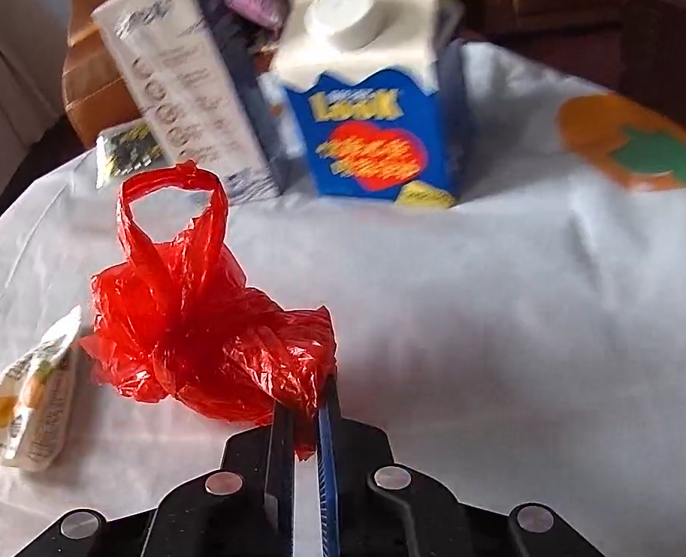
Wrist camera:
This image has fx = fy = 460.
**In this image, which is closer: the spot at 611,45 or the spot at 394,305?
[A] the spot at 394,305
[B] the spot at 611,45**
A

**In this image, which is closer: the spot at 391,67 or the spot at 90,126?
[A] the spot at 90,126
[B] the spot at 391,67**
B

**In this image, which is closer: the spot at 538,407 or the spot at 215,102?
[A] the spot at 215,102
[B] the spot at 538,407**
B

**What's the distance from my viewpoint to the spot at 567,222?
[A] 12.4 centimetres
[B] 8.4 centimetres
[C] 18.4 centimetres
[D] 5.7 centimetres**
C

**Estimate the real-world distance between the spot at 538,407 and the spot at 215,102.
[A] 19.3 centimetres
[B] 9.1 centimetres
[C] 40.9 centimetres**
A

